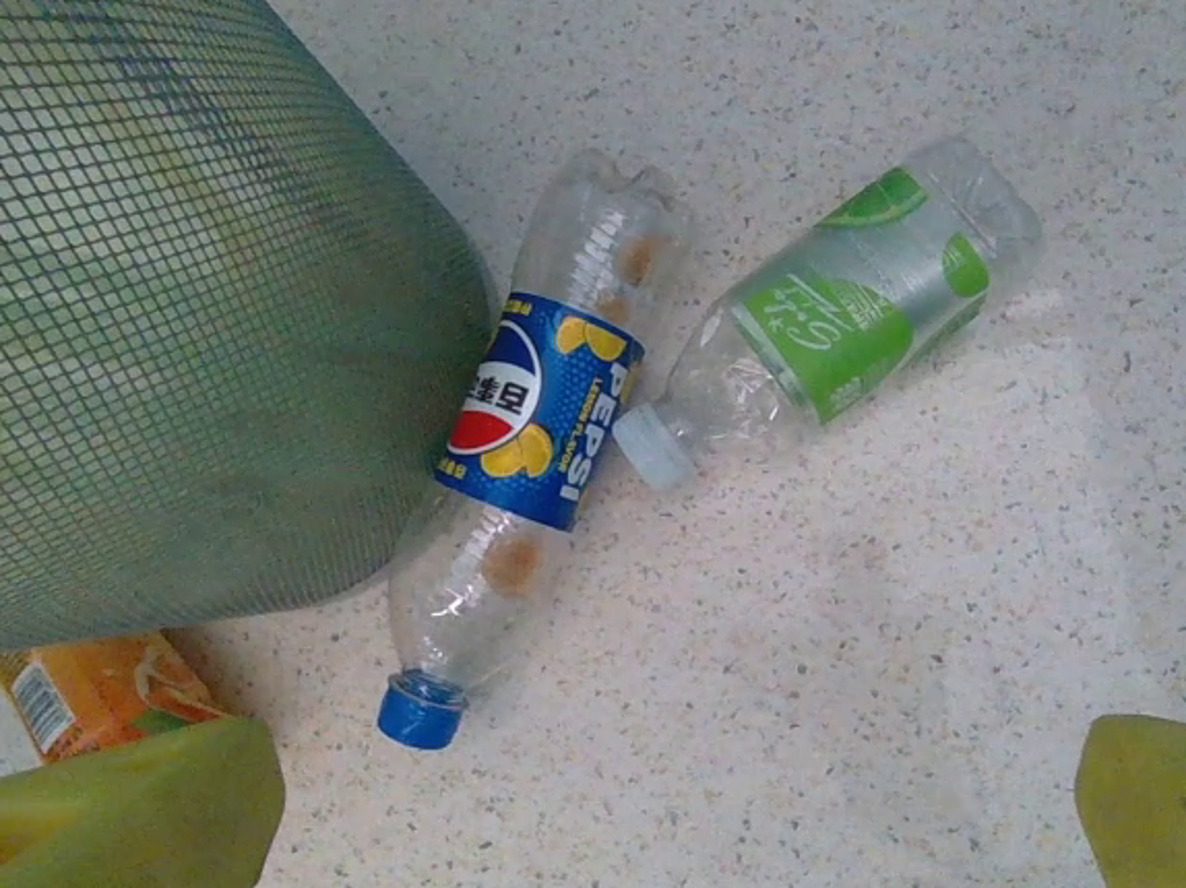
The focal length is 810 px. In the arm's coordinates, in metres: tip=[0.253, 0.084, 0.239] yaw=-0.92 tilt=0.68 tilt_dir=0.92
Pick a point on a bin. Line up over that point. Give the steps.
Bin: at (186, 286)
Going straight down, the gripper lands at: (799, 657)
Offset right in the picture ≈ -0.117 m
Offset up in the picture ≈ 0.088 m
Picture right, in the arm's axes = (cos(yaw), sin(yaw)) = (cos(-0.92), sin(-0.92)) = (0.606, -0.796)
Picture up, in the arm's axes = (-sin(yaw), cos(yaw)) = (0.796, 0.606)
Move = offset right × picture right + offset up × picture up = -0.117 × (0.606, -0.796) + 0.088 × (0.796, 0.606) = (-0.001, 0.146) m
Goal = tip + move = (0.253, 0.084) + (-0.001, 0.146) = (0.252, 0.230) m
Distance to move = √((-0.001)² + 0.146²) = 0.146 m
Already lined up (within 0.02 m)? 0.146 ≥ 0.02, so no
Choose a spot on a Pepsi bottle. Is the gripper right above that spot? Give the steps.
Pepsi bottle: at (527, 492)
Going straight down, the gripper lands at: (799, 657)
Offset right in the picture ≈ -0.090 m
Offset up in the picture ≈ 0.061 m
Picture right, in the arm's axes = (cos(yaw), sin(yaw)) = (cos(-0.92), sin(-0.92)) = (0.606, -0.796)
Picture up, in the arm's axes = (-sin(yaw), cos(yaw)) = (0.796, 0.606)
Move = offset right × picture right + offset up × picture up = -0.090 × (0.606, -0.796) + 0.061 × (0.796, 0.606) = (-0.006, 0.109) m
Goal = tip + move = (0.253, 0.084) + (-0.006, 0.109) = (0.247, 0.193) m
Distance to move = √((-0.006)² + 0.109²) = 0.109 m
Lined up (within 0.02 m)? 0.109 ≥ 0.02, so no
